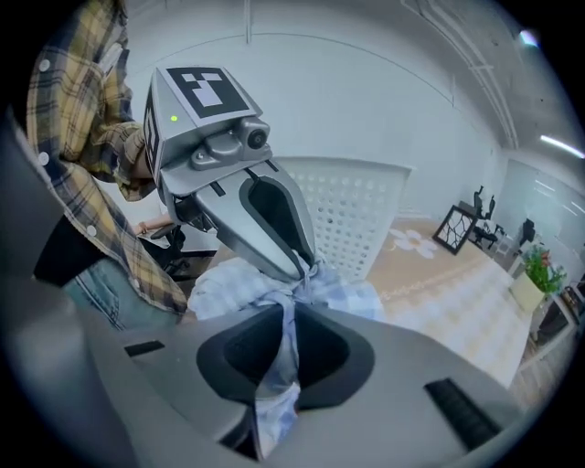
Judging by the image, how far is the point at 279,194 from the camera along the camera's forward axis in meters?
0.123

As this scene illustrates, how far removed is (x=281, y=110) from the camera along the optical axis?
0.830 m

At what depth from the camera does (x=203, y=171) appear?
3.34 inches

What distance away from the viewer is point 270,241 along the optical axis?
0.323ft

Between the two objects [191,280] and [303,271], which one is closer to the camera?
[303,271]

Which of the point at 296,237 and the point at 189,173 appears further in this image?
the point at 296,237

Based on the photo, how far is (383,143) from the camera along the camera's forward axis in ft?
3.305

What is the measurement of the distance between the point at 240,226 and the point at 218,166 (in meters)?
0.050

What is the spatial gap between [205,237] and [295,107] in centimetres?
163.6

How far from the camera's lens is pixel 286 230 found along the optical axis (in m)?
0.129

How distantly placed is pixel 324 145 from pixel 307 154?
154 mm

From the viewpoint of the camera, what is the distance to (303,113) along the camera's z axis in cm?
85.7

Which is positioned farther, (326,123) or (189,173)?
(326,123)

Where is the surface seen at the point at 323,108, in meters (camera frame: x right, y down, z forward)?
(0.246, -0.971, 0.841)

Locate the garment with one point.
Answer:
[228,287]

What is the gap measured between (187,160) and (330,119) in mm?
1236

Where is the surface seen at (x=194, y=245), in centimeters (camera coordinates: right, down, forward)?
(-127.4, 17.0, 157.4)

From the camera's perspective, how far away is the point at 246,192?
0.326 feet
